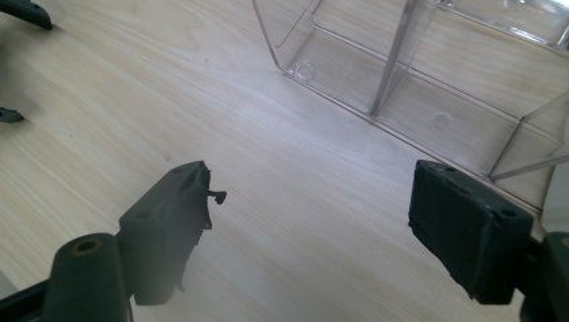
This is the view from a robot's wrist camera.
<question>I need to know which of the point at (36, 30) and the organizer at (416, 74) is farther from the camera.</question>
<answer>the point at (36, 30)</answer>
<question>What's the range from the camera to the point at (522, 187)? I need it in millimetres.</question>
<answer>approximately 176 mm</answer>
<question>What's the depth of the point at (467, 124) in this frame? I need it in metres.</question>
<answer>approximately 0.189 m</answer>
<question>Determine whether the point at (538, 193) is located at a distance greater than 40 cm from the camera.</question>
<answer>no</answer>
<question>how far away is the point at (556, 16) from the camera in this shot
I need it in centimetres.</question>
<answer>approximately 19.3 cm</answer>
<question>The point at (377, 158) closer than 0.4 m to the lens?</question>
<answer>yes</answer>
